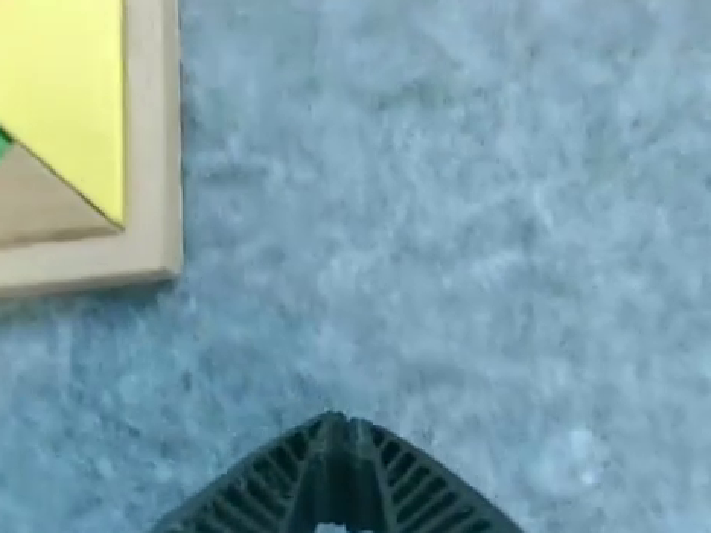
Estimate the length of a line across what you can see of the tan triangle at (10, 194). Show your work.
Real span ≈ 2.2 cm
Opposite edges: (6, 152), (16, 244)
Apparent span = sqrt((16 - 6)^2 + (244 - 152)^2) = 93 px
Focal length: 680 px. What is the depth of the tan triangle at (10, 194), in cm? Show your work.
Depth = focal length * real span / apparent span = 680 * 2.2 / 93 = 16.1 cm
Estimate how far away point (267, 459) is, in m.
0.109
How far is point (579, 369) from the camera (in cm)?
14.1
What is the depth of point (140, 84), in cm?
15.7
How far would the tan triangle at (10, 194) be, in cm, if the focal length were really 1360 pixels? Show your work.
Depth = focal length * real span / apparent span = 1360 * 2.2 / 93 = 32.2 cm
